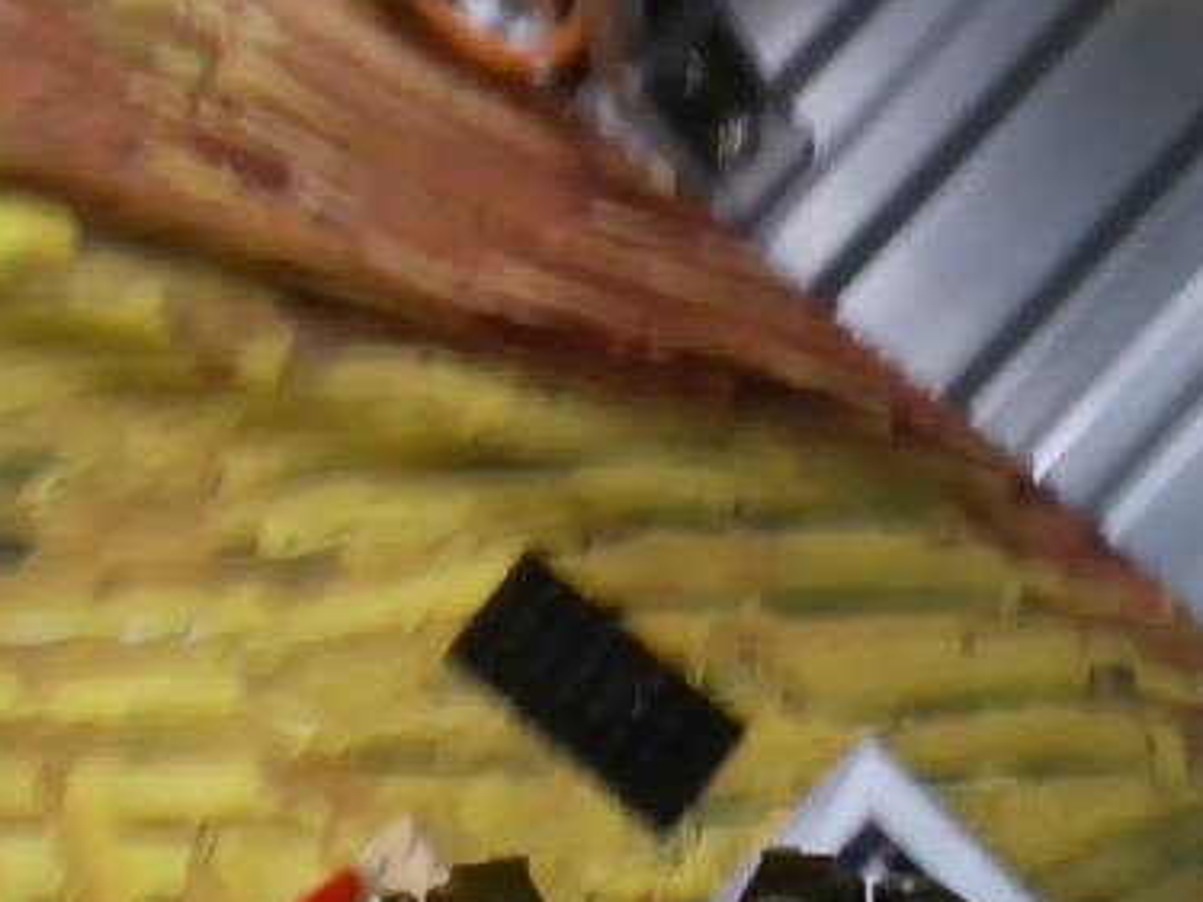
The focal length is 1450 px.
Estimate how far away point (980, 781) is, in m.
0.325
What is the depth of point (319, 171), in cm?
33.8
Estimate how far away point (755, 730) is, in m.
0.327
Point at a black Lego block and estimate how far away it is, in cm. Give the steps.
Location: (546, 650)
Edge pixels: (489, 600), (708, 784)
Apparent size = √((708 − 489)² + (784 − 600)²) = 286 px
Real size ≈ 6.4 cm
Distance = focal length × real size / apparent size = 1450 × 6.4 / 286 = 32.4 cm
